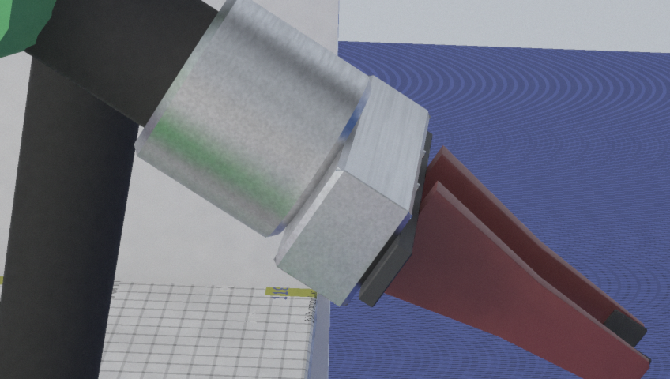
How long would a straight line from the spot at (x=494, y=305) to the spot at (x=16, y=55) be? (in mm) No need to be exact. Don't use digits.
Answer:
seven hundred eighty millimetres
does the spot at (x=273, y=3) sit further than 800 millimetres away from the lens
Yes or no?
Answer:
yes
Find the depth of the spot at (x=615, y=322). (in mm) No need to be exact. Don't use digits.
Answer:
six hundred nineteen millimetres
